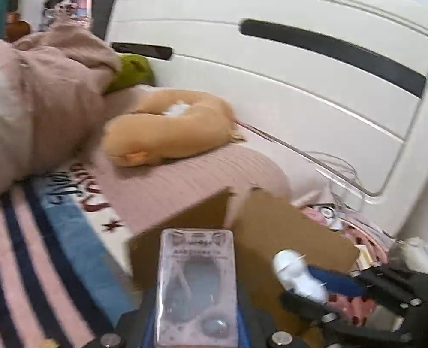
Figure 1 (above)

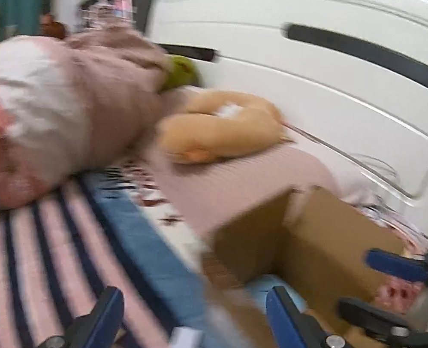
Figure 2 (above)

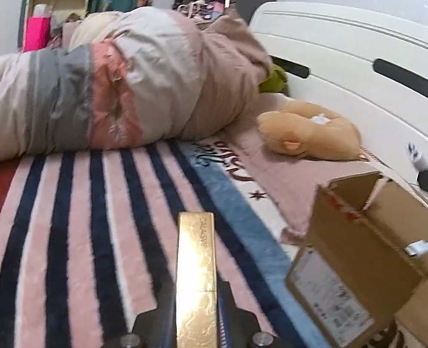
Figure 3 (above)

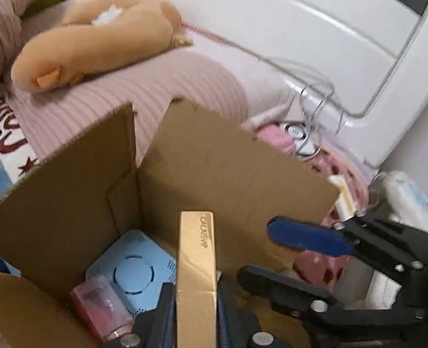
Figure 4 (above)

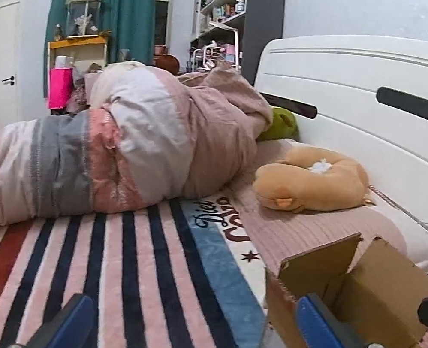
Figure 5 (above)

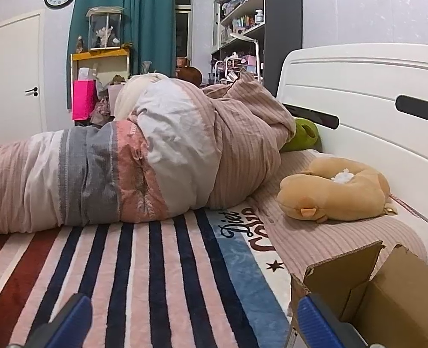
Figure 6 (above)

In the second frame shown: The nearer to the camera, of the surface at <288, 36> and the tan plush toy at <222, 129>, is the tan plush toy at <222, 129>.
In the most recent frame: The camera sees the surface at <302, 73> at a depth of 48.8 inches.
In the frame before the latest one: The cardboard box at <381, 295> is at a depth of 10.3 inches.
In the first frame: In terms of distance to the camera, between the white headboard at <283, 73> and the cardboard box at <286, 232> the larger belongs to the white headboard.
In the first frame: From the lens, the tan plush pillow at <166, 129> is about 19.9 inches away.
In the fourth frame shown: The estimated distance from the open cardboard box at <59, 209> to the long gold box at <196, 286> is 4.4 inches.
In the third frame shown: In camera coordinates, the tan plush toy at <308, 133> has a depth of 22.2 inches.
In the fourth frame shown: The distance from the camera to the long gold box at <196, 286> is 4.0 inches.
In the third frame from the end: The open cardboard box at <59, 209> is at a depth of 6.0 inches.
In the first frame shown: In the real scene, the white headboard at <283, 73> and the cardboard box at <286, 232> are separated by 20.2 inches, point to point.
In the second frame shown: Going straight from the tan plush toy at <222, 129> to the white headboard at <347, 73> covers 15.2 inches.
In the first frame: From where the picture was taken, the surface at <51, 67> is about 18.1 inches away.
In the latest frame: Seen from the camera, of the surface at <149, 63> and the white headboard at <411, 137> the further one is the surface at <149, 63>.
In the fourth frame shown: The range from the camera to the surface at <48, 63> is 11.8 inches.
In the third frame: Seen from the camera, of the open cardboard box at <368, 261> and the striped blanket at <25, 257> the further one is the striped blanket.
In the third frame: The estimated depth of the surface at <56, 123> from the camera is 18.9 inches.
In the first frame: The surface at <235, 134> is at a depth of 24.5 inches.
